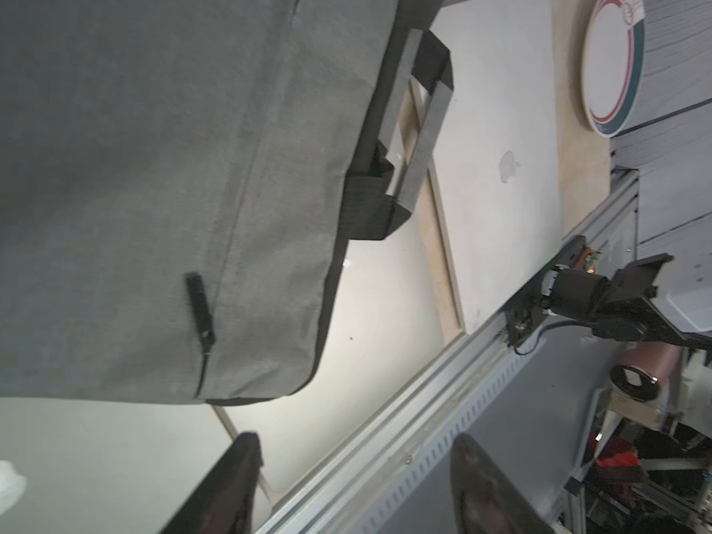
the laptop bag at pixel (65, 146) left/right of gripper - left
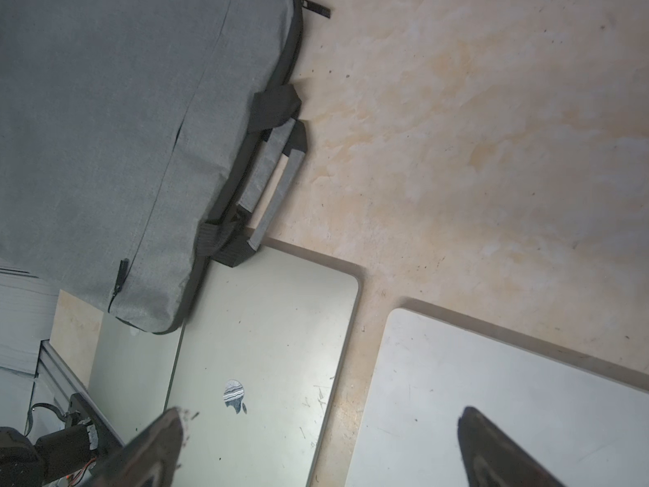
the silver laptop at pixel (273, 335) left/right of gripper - left
